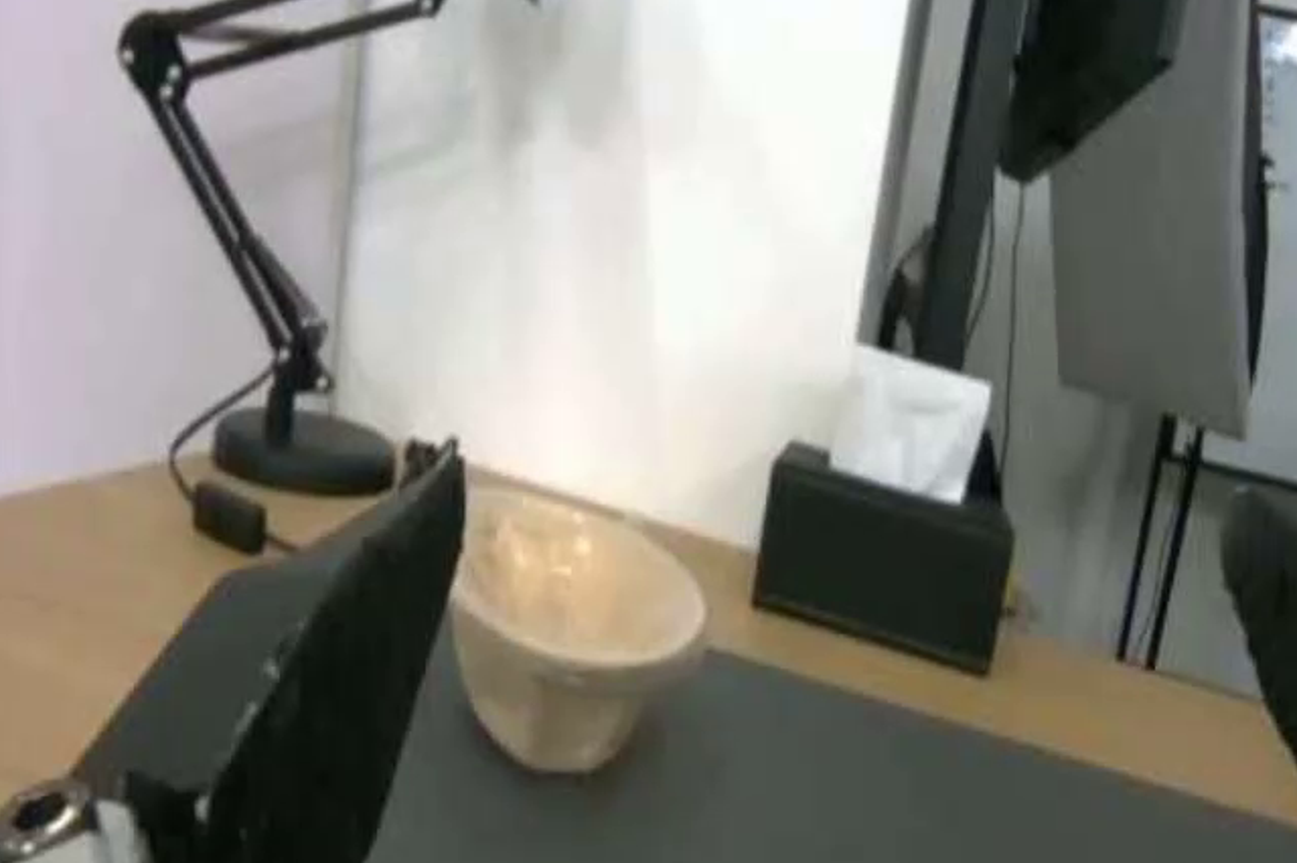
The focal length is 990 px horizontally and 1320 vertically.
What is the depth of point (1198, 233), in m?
1.787
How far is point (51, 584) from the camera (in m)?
0.554
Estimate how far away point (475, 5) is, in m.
0.941
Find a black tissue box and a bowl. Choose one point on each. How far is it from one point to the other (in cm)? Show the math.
Black tissue box: pixel (898, 568), depth ≈ 77.3 cm
Bowl: pixel (574, 614), depth ≈ 58.5 cm
Offset across the image ≈ 21.8 cm
Depth offset = 77.3 − 58.5 = 18.8 cm
Total distance = √(offset across the image² + depth offset²) = √(21.8² + 18.8²) = 28.8 cm
